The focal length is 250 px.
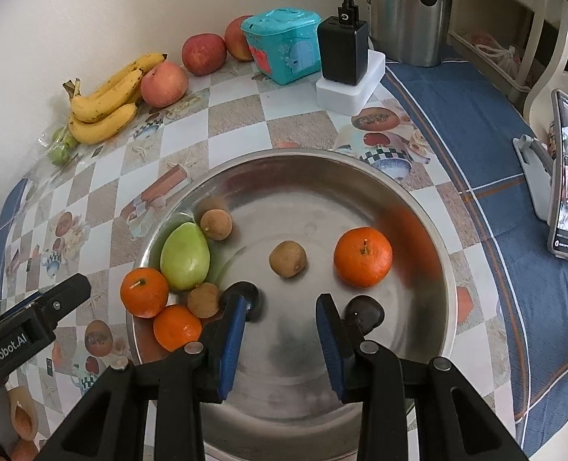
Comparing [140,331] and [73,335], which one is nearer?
[140,331]

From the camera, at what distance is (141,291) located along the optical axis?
0.146m

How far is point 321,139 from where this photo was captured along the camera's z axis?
0.761ft

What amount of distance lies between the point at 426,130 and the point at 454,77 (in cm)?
15.9

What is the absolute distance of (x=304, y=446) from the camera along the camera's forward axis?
0.118 m

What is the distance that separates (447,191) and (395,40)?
0.248 m

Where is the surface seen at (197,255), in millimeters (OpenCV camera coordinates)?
(-64, 18, 177)

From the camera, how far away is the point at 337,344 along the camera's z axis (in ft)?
0.266

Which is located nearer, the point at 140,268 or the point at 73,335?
the point at 140,268

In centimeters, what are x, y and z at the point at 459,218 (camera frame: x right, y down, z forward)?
(15.0, -1.2, 17.5)

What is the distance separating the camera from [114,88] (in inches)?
10.89

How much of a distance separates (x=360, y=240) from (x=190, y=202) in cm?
13.7

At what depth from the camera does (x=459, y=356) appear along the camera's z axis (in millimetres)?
134

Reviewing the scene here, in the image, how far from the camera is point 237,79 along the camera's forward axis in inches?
12.00

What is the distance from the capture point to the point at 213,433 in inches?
4.96

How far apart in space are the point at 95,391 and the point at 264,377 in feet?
0.435

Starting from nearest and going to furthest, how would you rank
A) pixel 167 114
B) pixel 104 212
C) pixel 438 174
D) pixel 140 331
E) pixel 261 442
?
pixel 261 442
pixel 140 331
pixel 438 174
pixel 104 212
pixel 167 114

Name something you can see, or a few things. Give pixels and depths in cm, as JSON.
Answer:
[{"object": "metal bowl", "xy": [422, 218], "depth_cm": 15.0}, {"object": "green mango", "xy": [184, 256], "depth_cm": 17.2}]
